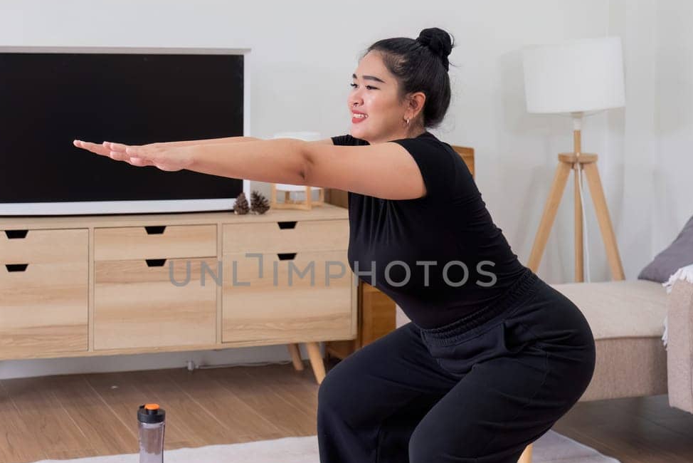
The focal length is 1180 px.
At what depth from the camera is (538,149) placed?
5167 mm

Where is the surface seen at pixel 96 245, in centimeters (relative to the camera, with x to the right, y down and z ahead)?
(-84, 5, 395)

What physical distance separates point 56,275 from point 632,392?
1.89 meters

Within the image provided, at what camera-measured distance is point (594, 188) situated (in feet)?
15.8

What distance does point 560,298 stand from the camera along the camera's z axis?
2.33 m

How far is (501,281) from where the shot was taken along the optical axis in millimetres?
2293

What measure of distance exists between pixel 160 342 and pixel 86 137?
2.47ft

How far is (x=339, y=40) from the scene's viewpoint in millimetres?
4754

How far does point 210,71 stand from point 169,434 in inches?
51.8

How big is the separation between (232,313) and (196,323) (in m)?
0.13

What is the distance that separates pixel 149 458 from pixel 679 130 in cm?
288

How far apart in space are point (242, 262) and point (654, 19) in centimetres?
213

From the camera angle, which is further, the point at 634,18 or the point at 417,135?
the point at 634,18

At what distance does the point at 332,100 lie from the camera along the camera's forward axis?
187 inches

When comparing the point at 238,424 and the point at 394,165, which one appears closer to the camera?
the point at 394,165

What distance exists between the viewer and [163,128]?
164 inches

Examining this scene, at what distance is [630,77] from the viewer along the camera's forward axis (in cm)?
506

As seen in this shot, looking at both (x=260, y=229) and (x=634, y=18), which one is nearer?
(x=260, y=229)

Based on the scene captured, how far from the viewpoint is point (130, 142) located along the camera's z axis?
4131 millimetres

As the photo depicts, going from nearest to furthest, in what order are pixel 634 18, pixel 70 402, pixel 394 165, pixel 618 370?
pixel 394 165
pixel 618 370
pixel 70 402
pixel 634 18

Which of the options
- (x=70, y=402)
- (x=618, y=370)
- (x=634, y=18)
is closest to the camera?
(x=618, y=370)

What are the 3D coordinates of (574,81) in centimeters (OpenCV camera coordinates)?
(87, -57, 454)

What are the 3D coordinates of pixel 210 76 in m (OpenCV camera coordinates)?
(-0.49, -0.55, 4.21)
